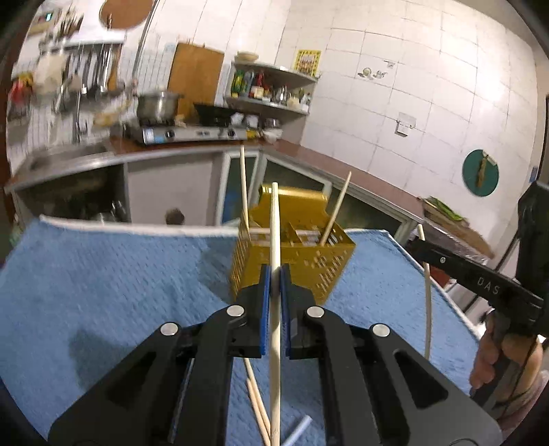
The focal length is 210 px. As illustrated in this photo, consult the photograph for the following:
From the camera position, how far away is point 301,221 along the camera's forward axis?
12.90 inches

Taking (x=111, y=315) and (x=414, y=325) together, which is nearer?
(x=111, y=315)

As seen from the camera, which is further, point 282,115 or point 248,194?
point 282,115

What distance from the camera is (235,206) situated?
4.983 ft

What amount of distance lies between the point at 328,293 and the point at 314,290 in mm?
34

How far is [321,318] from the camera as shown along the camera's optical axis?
74 millimetres

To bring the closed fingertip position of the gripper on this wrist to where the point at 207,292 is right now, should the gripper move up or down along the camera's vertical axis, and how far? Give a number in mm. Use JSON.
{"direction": "down", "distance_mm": 78}

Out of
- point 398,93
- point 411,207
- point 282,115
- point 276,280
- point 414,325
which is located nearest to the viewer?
point 276,280

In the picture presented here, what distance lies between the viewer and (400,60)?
1.08 m

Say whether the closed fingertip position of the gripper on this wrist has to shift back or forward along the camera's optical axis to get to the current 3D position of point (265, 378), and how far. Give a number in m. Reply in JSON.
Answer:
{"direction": "forward", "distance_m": 0.074}

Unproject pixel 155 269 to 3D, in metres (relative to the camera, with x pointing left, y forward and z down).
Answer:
(0.197, 0.306, 0.084)

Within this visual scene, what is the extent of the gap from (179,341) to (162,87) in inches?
63.01

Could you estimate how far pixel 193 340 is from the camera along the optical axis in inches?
2.60

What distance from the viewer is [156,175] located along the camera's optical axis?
37.27 inches

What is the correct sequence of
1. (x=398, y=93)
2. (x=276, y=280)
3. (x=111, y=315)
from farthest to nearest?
(x=398, y=93), (x=111, y=315), (x=276, y=280)

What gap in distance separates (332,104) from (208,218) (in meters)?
1.36

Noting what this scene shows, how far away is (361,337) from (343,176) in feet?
3.92

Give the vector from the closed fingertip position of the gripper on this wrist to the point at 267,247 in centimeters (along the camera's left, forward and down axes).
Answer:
(0.7, 10.6, -0.3)

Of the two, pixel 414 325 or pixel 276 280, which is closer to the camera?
pixel 276 280

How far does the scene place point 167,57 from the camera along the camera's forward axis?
3.275 feet

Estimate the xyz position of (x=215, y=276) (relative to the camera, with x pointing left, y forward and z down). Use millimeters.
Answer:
(98, 336, 96)

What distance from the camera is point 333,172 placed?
121.8 cm

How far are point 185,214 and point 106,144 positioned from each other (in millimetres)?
656

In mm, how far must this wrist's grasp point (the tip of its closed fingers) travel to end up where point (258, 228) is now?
178

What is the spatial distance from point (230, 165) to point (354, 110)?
42.84 inches

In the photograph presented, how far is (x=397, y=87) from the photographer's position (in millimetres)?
1191

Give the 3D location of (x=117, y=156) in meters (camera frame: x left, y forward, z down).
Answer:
(0.659, 0.688, -0.262)
